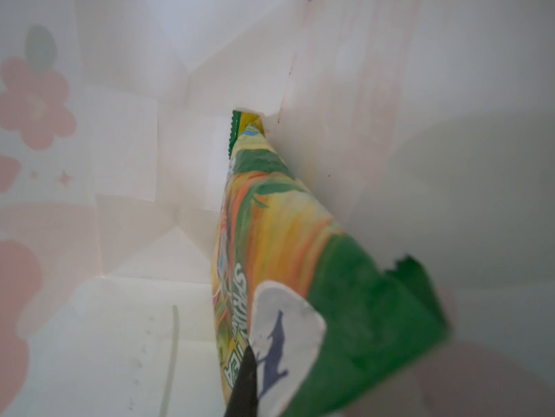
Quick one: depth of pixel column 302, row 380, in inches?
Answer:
Close to 2.5 in.
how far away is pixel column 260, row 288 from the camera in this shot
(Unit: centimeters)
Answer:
The depth is 9.3 cm.
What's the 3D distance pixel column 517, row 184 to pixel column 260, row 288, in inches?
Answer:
~3.4 in
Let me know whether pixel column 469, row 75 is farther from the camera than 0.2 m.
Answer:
no
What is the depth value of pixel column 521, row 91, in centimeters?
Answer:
Estimated at 7.4 cm.
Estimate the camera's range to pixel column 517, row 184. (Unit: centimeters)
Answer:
Its depth is about 7.5 cm.
